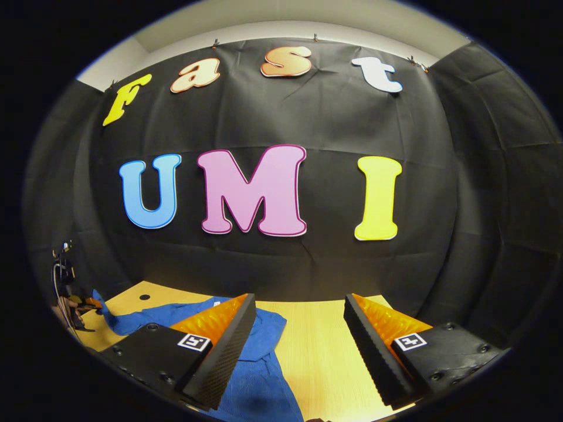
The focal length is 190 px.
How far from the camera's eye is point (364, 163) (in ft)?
1.820

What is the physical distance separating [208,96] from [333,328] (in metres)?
1.014

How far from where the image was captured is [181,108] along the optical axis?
1.809 feet

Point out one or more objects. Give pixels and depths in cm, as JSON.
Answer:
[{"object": "shirt", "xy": [254, 351], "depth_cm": 35.8}]

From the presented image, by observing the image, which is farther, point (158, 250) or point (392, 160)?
point (158, 250)

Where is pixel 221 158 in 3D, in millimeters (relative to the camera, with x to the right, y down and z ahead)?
(-199, -194, 572)

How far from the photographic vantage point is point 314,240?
59.6cm

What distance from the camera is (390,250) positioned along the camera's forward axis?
587 millimetres

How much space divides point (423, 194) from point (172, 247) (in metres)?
0.993

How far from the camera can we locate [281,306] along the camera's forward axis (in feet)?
2.027

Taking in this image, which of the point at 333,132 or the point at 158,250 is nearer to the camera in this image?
the point at 333,132

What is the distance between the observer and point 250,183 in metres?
0.577

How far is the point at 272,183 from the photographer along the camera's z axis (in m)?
0.573

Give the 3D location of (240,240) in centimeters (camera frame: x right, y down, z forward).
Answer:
(-14.0, 11.2, 61.3)

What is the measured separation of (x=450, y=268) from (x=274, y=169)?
859mm

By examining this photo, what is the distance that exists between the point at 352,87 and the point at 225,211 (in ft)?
2.315

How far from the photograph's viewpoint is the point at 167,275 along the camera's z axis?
0.658 metres

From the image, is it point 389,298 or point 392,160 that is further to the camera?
point 389,298
